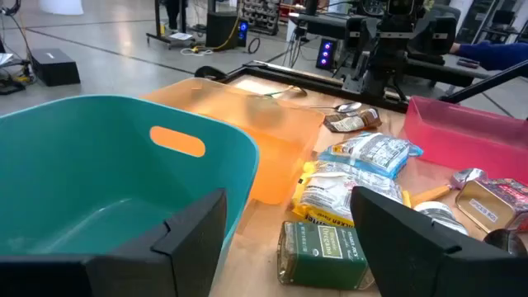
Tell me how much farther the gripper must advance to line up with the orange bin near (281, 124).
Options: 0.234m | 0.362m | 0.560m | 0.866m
0.362m
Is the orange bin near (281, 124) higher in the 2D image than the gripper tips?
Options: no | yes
yes
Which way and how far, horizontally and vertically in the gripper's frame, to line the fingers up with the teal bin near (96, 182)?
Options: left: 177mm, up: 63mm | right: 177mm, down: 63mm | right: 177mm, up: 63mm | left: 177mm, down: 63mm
left: 177mm, down: 63mm
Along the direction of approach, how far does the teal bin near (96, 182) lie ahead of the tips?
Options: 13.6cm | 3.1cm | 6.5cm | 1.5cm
13.6cm
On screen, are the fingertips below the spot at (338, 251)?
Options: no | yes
no
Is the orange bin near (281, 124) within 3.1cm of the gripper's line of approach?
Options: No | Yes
No
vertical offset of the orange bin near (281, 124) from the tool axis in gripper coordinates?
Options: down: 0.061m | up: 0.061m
down: 0.061m
